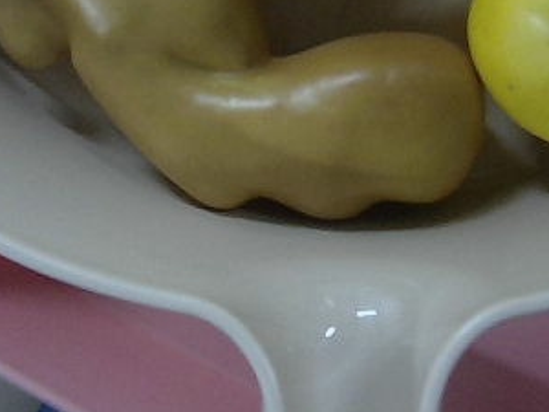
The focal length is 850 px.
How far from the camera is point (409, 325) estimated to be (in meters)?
0.15

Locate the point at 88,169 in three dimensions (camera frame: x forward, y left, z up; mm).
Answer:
(180, 39, 8)

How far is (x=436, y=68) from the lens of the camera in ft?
0.54

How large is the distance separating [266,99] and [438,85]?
3.4 cm

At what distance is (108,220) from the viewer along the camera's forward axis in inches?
6.54

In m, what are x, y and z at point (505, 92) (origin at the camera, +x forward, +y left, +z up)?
(0.159, -0.044, 0.021)

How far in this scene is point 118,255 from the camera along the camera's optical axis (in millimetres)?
155

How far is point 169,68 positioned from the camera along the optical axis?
17.0 cm

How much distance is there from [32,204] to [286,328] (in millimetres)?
53

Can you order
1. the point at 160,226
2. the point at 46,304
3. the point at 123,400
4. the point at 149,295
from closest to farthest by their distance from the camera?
the point at 149,295 → the point at 160,226 → the point at 123,400 → the point at 46,304

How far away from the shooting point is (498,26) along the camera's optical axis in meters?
0.15

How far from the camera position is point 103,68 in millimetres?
173

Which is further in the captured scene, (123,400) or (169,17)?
(123,400)

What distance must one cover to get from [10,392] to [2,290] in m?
0.08

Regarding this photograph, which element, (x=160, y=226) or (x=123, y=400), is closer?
(x=160, y=226)

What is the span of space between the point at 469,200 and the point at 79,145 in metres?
0.09

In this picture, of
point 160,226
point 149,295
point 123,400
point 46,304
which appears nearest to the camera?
point 149,295

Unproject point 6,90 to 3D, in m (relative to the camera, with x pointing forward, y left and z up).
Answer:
(0.185, 0.058, 0.025)

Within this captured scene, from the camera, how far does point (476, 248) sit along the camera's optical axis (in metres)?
0.16

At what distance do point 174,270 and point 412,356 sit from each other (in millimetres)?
45

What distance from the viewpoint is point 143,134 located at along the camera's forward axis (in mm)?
176

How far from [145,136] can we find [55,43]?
0.03 m

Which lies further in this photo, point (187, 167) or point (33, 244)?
point (187, 167)
